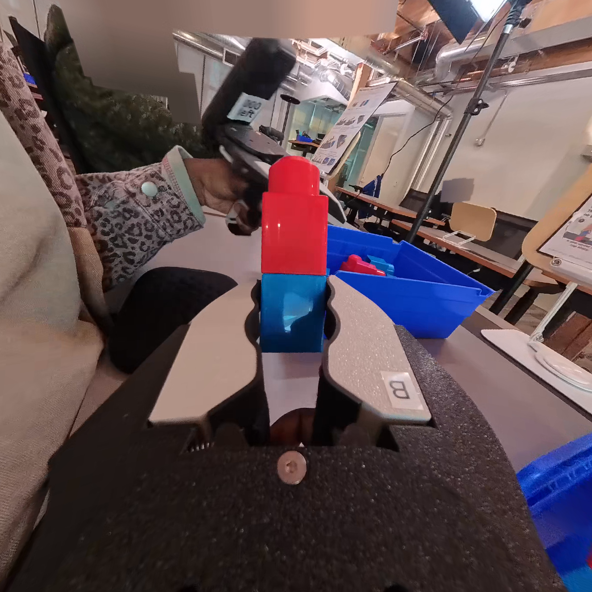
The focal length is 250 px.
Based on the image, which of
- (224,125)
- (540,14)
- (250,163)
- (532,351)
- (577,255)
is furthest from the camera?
(540,14)

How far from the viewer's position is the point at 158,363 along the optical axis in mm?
76

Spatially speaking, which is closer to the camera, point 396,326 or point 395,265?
point 396,326

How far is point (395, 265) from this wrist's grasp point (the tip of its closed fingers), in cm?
45.0

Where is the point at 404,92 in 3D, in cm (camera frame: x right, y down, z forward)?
(195.7, -366.1, 447.1)

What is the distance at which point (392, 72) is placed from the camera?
436.9cm

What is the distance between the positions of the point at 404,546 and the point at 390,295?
0.938 ft

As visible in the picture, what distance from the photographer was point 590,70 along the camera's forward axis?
10.542 ft

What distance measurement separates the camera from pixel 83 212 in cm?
24.0

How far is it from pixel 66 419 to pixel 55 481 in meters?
0.04

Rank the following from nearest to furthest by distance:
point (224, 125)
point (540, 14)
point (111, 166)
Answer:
point (224, 125)
point (111, 166)
point (540, 14)

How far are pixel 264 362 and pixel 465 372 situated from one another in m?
0.29

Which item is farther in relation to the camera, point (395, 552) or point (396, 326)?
point (396, 326)

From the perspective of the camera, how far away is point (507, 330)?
51.7 cm

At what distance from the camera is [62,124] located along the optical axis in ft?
2.48

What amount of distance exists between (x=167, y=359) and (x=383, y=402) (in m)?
0.07

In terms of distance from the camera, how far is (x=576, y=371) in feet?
1.39

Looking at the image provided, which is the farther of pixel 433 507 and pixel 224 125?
pixel 224 125

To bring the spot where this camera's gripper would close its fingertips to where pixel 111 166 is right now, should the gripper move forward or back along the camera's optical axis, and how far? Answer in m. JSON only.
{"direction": "forward", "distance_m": 0.668}

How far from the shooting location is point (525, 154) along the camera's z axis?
393.8 cm

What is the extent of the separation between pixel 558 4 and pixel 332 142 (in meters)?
3.28

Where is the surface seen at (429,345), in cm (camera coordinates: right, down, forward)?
(20.7, 7.7, 38.6)

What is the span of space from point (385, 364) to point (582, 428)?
1.423 ft

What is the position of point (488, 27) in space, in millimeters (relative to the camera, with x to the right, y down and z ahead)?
(2367, -3300, 3054)

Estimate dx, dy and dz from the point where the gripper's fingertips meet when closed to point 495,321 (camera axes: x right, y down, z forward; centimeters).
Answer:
(45.6, 6.6, 42.3)

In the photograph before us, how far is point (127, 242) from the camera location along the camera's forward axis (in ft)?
0.89

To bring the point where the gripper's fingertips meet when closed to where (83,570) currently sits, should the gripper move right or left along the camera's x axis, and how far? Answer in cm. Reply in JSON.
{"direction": "left", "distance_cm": 3.1}
